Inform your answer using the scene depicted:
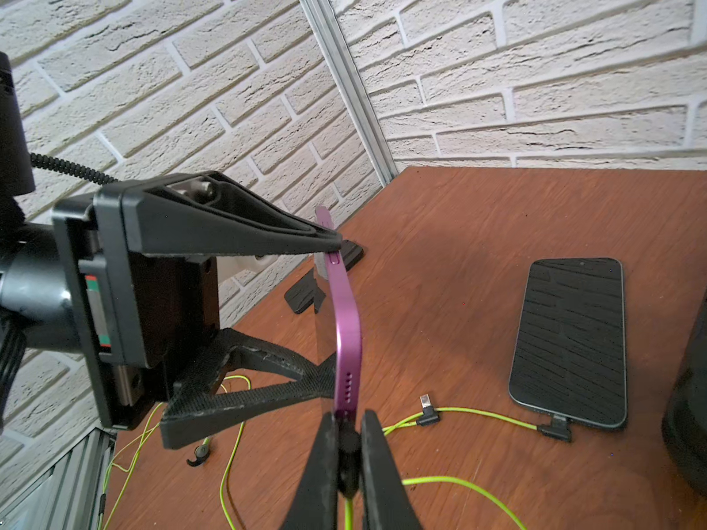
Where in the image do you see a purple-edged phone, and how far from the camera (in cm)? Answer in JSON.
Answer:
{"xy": [348, 330], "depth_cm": 9.0}

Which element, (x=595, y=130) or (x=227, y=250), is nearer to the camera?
(x=227, y=250)

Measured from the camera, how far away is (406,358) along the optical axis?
0.31 meters

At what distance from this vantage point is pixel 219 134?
0.51 meters

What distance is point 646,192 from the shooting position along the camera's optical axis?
0.31 metres

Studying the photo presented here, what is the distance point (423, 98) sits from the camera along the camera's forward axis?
0.52 m

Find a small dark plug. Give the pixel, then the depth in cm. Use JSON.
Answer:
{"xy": [348, 441], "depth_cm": 8.0}

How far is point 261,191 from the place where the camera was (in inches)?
22.35

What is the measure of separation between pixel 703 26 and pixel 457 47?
0.25m

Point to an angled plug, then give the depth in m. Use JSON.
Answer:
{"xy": [556, 429], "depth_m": 0.203}

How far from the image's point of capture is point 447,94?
18.85 inches

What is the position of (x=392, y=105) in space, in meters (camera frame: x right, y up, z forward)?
(0.076, 0.295, 0.586)

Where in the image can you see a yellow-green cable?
[348, 514]

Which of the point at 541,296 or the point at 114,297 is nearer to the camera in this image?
the point at 114,297

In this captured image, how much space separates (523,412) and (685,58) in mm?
329

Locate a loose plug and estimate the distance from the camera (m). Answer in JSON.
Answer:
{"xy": [427, 410], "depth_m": 0.250}

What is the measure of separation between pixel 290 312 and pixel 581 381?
0.36 m

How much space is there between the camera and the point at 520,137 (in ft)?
1.41

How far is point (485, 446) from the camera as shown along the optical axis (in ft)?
0.72

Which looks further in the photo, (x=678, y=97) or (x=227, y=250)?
(x=678, y=97)

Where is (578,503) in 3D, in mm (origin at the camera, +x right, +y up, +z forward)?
(133, -131, 178)

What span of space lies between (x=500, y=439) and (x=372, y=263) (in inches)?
10.97
